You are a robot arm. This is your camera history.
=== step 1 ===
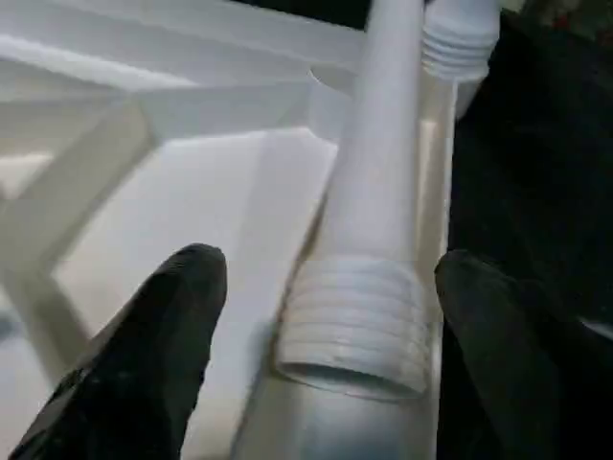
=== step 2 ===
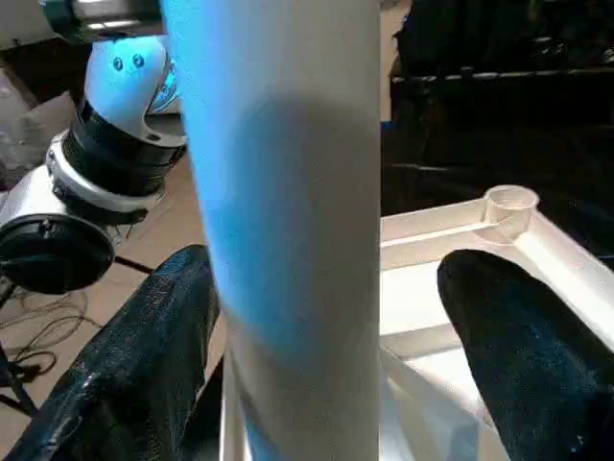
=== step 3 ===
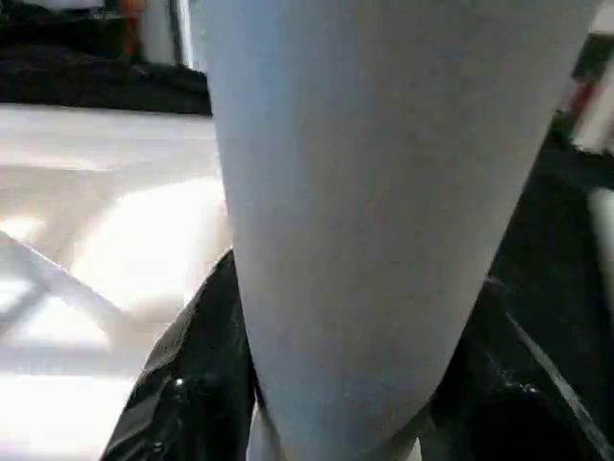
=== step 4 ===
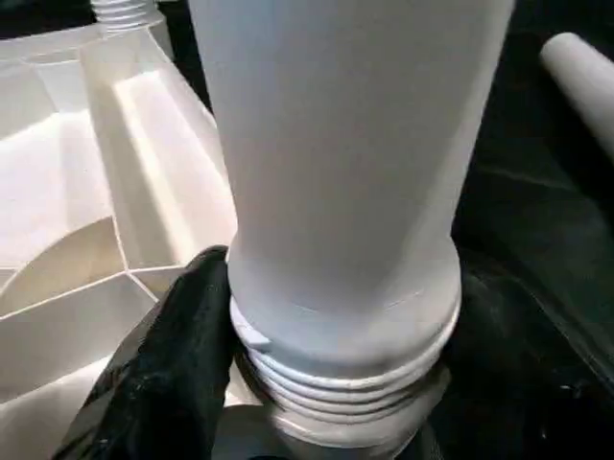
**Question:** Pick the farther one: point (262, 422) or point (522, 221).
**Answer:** point (522, 221)

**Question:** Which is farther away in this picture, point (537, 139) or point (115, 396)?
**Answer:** point (537, 139)

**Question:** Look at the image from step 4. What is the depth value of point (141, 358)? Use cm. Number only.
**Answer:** 7.0

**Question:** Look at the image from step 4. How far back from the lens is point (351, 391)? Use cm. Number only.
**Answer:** 8.2

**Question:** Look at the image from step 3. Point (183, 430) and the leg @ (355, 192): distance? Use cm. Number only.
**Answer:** 4.4

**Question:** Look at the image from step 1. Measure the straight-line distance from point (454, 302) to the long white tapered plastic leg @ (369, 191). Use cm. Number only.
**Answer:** 8.3

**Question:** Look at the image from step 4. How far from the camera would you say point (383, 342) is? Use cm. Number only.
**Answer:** 7.8

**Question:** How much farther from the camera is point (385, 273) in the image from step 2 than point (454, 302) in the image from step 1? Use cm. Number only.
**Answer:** 31.5

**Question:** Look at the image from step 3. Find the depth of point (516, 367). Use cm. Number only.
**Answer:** 6.3

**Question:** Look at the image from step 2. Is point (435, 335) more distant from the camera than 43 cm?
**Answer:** No

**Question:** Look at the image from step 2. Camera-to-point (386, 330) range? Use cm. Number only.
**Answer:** 33.9

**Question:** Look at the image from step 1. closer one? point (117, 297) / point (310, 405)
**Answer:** point (310, 405)

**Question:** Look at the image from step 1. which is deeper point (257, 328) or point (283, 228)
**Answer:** point (283, 228)

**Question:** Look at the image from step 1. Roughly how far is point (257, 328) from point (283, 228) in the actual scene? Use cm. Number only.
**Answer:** 5.8

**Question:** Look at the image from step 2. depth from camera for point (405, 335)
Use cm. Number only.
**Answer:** 32.1

